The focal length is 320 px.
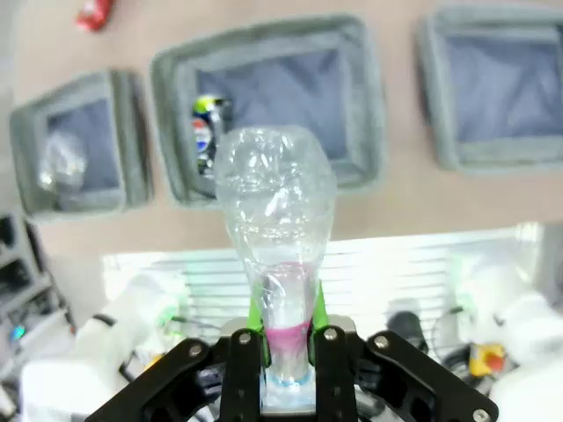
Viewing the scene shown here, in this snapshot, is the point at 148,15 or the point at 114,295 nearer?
the point at 148,15

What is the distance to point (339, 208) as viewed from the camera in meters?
0.47

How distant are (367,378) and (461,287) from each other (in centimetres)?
61.8

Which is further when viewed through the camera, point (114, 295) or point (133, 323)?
point (114, 295)

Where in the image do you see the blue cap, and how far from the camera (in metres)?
[286, 382], 0.125 metres

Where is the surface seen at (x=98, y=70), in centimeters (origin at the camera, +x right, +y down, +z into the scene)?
(-25.9, -21.2, 37.5)

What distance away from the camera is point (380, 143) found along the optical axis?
1.179 ft

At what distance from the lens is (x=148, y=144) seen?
48.6 centimetres

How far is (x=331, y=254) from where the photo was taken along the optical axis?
2.134 ft

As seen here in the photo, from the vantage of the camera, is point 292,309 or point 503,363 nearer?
point 292,309

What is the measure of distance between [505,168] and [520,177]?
120mm

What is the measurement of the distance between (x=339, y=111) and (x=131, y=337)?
58.0 cm

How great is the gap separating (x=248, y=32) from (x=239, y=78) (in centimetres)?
8.7

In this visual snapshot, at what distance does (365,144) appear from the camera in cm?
41.0

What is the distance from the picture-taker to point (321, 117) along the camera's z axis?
1.404 feet

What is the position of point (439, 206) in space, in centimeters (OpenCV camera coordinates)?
(23.8, -1.9, 43.9)

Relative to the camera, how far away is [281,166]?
109mm

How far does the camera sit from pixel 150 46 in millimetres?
437
